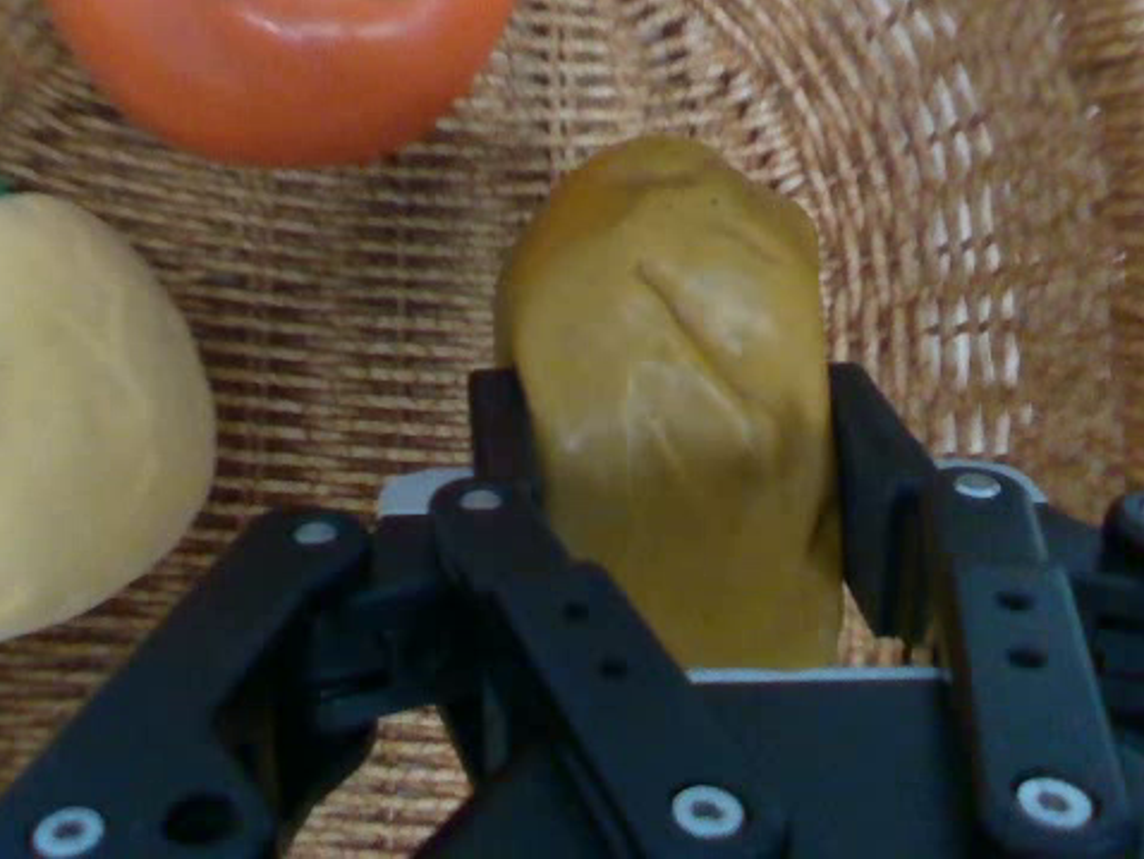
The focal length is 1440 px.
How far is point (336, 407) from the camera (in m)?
0.286
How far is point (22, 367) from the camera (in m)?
0.223
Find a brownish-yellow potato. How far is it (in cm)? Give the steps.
Position in the image: (661, 309)
Endpoints: (535, 417), (826, 394)
Span in the image = √((826 − 535)² + (417 − 394)²) = 292 px
Physical span ≈ 3.6 cm
Distance from the camera = focal length × physical span / span in the image = 1440 × 3.6 / 292 = 17.8 cm
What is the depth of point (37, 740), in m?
0.283
